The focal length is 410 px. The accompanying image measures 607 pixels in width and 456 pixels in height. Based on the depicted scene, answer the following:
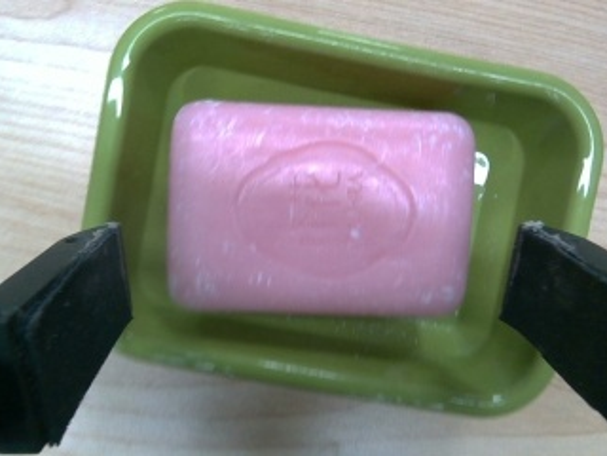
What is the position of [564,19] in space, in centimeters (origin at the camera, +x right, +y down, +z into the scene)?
(9.1, -7.2, 14.5)

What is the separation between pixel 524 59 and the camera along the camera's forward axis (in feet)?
0.474

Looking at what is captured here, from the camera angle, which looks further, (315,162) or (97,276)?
(315,162)

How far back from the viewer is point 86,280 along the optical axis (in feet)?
0.227

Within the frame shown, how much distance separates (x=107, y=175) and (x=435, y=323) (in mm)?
107

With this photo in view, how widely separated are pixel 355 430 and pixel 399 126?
0.098m

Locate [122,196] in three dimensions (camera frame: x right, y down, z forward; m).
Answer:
(-0.047, -0.008, 0.106)

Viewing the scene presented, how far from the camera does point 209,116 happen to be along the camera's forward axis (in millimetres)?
94

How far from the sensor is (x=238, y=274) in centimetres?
9.6

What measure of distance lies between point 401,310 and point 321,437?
0.062 meters

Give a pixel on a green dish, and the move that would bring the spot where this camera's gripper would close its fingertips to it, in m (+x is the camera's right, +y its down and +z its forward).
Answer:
[129, 105], offset (-0.049, -0.037, -0.013)

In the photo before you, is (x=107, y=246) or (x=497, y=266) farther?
(x=497, y=266)

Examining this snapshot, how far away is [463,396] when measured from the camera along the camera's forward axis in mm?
110

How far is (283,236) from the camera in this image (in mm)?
95

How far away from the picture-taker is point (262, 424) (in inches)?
5.27

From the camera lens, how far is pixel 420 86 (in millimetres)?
113

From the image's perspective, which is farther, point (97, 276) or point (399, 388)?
point (399, 388)

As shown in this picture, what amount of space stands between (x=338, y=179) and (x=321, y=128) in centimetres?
1.2
